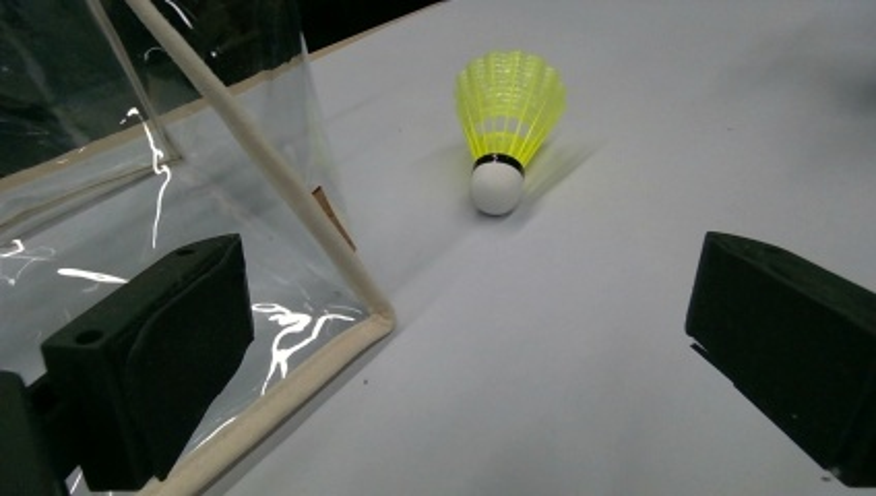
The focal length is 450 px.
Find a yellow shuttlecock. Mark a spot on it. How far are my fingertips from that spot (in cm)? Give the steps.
Where the fingertips would meet: at (478, 256), depth ≈ 11.2 cm
Yellow shuttlecock: at (509, 85), depth ≈ 23.1 cm
Ahead = object depth − fingertip depth = 23.1 − 11.2 = 11.9 cm
Right of the fingertips ≈ 2.7 cm
Down from the fingertips ≈ -8.6 cm
Distance = √(ahead² + right² + down²) = √(11.9² + 2.7² + (-8.6)²) = 14.9 cm
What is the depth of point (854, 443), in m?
0.053
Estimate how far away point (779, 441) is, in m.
0.132
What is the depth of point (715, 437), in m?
0.135
